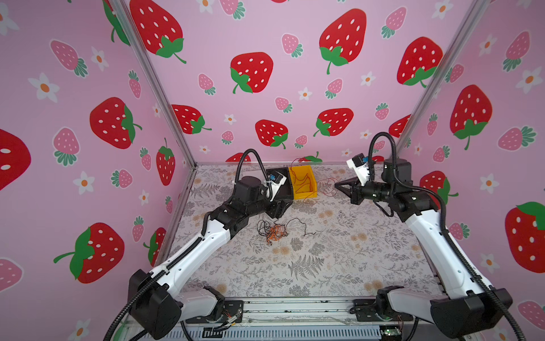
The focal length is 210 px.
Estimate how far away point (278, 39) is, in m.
0.79
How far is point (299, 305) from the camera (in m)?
0.78
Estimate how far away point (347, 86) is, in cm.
92.9
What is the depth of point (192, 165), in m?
1.24
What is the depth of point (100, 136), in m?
0.62
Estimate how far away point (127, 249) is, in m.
0.73
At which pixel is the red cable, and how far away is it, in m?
(300, 180), 1.144 m
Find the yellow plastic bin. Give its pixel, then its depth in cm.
(304, 184), 110.2 cm
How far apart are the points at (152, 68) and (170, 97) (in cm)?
13.9
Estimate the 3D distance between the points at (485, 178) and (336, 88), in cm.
64.3
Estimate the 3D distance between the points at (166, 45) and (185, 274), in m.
0.84
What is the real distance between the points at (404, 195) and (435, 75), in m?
0.69
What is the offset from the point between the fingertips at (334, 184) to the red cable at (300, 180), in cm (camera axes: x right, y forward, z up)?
-7.9, 43.0, 2.2
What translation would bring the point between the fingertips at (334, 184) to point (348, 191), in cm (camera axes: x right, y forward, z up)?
3.8, -2.8, -2.3
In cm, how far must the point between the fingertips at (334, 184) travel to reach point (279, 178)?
20.6
